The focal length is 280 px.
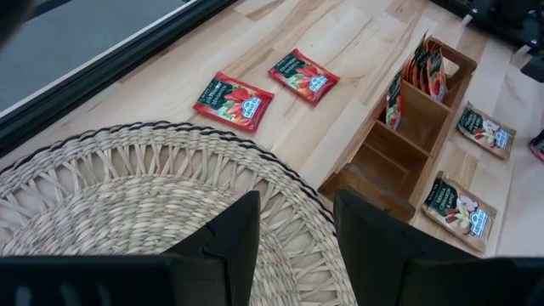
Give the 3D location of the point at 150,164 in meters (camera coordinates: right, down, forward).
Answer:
(-0.119, 0.009, 0.264)

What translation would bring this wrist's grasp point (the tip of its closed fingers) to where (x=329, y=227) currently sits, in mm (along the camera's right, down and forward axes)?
(44, 50, 156)

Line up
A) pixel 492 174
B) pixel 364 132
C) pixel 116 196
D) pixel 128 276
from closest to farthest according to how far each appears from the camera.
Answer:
pixel 128 276, pixel 116 196, pixel 364 132, pixel 492 174

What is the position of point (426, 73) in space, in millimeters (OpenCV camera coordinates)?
(177, -95, 317)

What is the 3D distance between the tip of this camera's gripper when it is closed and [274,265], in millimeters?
153

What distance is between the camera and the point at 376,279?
0.071 m

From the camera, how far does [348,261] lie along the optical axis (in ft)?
0.297

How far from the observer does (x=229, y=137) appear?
11.62 inches

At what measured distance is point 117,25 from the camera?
4.955ft

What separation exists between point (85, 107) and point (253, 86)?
0.185 m

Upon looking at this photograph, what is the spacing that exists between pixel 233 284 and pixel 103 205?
22.6 cm

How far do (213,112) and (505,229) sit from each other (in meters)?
0.350

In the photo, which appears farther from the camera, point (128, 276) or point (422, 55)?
point (422, 55)

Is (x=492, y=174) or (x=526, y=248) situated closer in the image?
(x=526, y=248)

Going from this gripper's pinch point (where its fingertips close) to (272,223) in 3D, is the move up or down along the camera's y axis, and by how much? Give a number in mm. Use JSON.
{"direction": "down", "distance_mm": 44}

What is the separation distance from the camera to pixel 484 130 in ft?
1.198

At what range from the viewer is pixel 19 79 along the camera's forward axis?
4.113 feet

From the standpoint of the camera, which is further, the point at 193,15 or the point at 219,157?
the point at 193,15

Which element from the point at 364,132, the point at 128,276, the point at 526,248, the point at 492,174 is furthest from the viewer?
the point at 492,174

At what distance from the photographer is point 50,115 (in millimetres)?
268

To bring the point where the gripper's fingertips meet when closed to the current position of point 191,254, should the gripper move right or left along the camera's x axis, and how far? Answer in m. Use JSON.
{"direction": "left", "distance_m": 0.028}

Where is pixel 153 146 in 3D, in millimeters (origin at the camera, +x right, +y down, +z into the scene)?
(-120, -9, 274)

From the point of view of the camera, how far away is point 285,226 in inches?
10.24

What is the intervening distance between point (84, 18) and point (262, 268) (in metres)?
1.839

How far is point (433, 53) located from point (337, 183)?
21.3 centimetres

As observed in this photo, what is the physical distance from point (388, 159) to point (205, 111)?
21.2cm

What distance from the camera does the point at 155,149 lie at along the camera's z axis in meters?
0.273
